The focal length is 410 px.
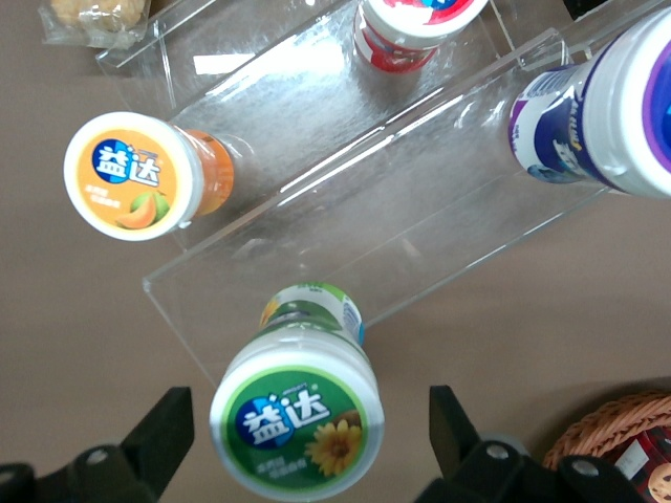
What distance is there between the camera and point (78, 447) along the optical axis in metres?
0.391

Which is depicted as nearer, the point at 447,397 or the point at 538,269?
the point at 447,397

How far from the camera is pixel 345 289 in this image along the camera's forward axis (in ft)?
0.677

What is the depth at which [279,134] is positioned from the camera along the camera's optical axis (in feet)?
1.078

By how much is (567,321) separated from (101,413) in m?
0.444

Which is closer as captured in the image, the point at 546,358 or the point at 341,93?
the point at 341,93

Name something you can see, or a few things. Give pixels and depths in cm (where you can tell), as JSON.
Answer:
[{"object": "green gum", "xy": [299, 414], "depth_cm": 12.3}, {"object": "clear riser", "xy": [346, 199]}]

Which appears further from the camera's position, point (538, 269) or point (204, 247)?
point (538, 269)

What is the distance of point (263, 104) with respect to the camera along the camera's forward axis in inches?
12.76

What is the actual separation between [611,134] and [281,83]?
0.263 metres

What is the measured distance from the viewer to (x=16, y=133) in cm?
33.4

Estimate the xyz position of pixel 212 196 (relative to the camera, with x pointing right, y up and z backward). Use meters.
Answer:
(-0.069, 0.030, -0.218)

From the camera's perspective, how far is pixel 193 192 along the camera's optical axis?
177 millimetres

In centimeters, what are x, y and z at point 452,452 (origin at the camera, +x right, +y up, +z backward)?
(3.0, -5.4, -10.9)

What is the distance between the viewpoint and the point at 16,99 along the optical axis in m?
0.328

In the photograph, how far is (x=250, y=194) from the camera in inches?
13.36

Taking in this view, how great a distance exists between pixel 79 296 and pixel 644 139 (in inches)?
16.21

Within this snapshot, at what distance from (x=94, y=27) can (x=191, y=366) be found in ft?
0.918
